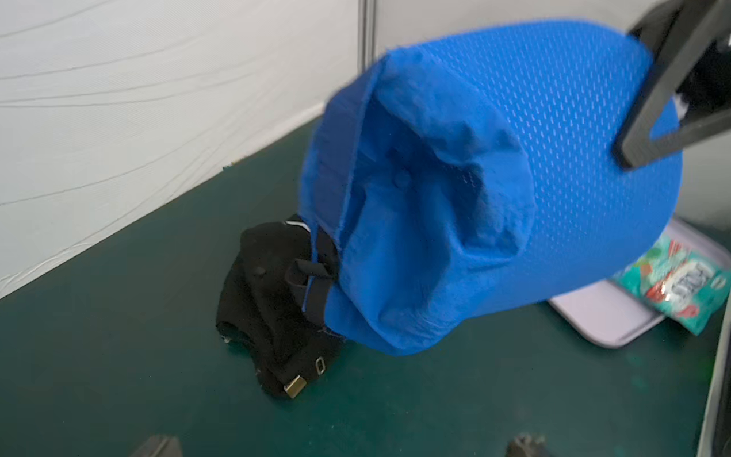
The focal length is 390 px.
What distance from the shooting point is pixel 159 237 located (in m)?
0.543

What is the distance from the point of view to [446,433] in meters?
0.388

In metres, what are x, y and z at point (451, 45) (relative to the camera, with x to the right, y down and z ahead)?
(0.040, -0.080, 0.188)

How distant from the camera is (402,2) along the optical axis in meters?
0.779

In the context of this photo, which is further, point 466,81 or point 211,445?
point 211,445

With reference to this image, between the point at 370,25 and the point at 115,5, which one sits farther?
the point at 370,25

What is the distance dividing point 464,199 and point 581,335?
1.223 ft

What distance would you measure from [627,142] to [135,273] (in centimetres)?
53.7

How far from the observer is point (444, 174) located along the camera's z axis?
0.200 metres

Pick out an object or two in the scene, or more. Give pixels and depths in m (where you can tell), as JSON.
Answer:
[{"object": "crumpled crown", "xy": [423, 194]}, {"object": "metal buckle", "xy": [294, 386], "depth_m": 0.393}]

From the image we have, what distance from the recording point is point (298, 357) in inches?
15.83

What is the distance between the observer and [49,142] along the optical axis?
470 mm

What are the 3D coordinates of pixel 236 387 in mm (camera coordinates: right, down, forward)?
(-139, 160, 404)

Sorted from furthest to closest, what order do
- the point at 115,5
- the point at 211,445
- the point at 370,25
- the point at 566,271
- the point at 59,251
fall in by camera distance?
1. the point at 370,25
2. the point at 59,251
3. the point at 115,5
4. the point at 211,445
5. the point at 566,271

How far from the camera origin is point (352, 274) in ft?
0.705

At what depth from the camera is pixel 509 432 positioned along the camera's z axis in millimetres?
392

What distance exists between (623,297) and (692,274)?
8.8cm

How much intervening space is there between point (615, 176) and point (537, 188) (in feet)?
0.141
